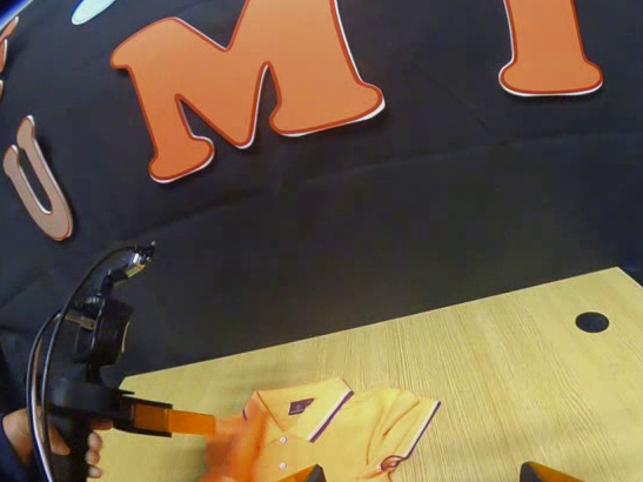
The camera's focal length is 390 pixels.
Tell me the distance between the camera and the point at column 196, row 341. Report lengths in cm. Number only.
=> 70.5
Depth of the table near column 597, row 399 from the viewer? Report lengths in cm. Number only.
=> 31.6
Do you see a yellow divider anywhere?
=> Nope
